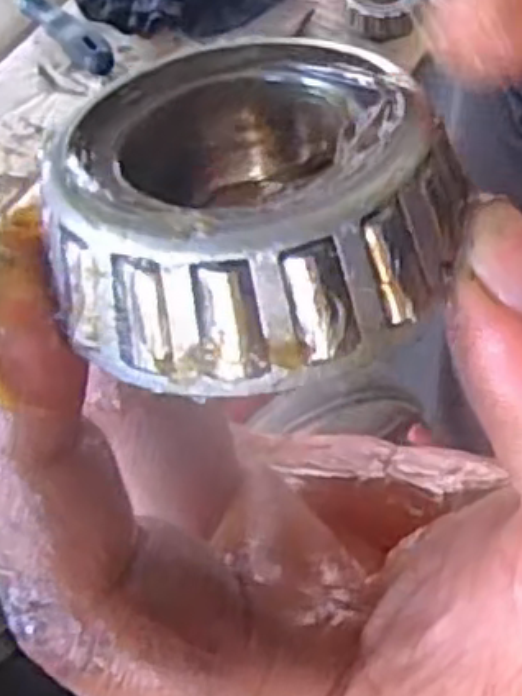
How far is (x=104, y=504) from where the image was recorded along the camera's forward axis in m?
0.13

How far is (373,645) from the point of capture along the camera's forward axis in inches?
5.48

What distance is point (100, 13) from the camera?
773mm

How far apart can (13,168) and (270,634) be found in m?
0.64

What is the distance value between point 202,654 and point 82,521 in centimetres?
2.3

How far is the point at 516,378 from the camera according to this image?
0.379 feet

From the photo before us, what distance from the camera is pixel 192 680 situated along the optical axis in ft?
0.44

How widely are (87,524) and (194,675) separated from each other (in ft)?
0.08

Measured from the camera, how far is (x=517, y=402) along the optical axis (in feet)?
0.38

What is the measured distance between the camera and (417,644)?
0.14 m

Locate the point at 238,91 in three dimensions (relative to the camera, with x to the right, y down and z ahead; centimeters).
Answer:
(-0.3, -3.5, 13.4)

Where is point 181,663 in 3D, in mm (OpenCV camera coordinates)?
(-10, 39, 133)

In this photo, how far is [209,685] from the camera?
0.13 m

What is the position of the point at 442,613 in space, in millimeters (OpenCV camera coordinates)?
(24, 35, 136)

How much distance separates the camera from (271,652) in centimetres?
13.6
